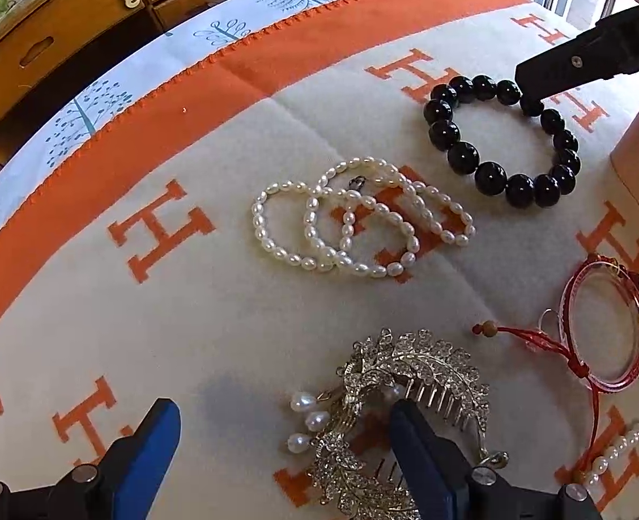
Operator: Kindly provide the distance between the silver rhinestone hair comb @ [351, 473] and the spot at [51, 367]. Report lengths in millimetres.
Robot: 157 mm
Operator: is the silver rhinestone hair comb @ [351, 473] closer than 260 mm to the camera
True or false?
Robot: True
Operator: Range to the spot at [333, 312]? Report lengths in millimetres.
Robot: 134 mm
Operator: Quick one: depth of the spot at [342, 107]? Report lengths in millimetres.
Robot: 177 mm
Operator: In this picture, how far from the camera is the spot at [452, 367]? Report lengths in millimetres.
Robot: 119 mm
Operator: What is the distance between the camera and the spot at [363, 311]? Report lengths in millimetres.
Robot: 133 mm
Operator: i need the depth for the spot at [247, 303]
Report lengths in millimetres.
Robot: 139 mm
